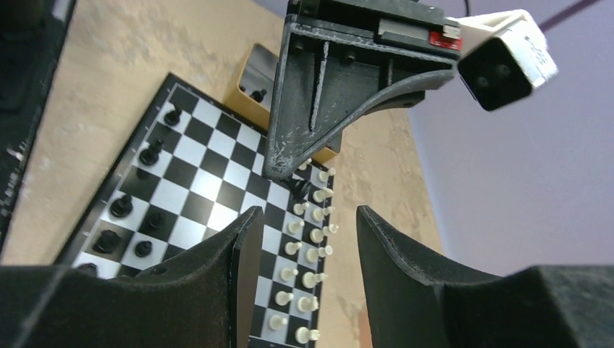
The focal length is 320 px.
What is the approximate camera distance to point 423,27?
169mm

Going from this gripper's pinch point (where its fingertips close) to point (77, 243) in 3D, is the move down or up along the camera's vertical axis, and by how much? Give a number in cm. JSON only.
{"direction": "down", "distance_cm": 4.0}

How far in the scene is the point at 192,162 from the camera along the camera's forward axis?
1.196 ft

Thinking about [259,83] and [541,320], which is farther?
[259,83]

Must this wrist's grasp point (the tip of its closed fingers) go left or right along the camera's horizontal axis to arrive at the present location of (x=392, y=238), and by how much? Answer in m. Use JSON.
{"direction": "right", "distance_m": 0.027}

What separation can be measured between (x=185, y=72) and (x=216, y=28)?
4.61 inches

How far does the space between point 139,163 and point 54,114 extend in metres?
0.091

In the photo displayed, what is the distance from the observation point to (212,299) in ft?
0.246

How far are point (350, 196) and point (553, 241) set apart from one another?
377 mm

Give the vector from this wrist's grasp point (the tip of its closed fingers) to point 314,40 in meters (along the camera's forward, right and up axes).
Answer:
(0.017, 0.003, 0.088)

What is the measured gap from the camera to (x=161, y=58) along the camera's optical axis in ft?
1.341

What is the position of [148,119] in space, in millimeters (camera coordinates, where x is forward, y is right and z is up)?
(349, -183, 66)

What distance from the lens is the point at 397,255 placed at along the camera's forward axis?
0.086m

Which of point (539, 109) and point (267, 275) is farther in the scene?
point (539, 109)

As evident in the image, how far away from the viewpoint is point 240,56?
0.506 m

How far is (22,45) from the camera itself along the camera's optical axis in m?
0.303

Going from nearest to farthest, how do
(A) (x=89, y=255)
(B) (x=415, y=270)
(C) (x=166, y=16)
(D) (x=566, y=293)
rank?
1. (D) (x=566, y=293)
2. (B) (x=415, y=270)
3. (A) (x=89, y=255)
4. (C) (x=166, y=16)

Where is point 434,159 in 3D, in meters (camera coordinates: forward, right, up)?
(0.777, 0.300, 0.050)

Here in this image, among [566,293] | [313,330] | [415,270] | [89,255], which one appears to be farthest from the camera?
[313,330]

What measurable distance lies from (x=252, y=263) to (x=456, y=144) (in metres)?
0.725

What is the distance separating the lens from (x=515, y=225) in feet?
2.008

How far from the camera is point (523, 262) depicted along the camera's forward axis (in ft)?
1.936

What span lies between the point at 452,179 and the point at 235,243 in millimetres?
724

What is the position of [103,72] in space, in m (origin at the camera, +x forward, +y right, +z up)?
(0.353, -0.238, 0.121)

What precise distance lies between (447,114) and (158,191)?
68.6cm

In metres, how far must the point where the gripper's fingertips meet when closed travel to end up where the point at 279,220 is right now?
0.270

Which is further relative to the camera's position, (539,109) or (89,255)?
(539,109)
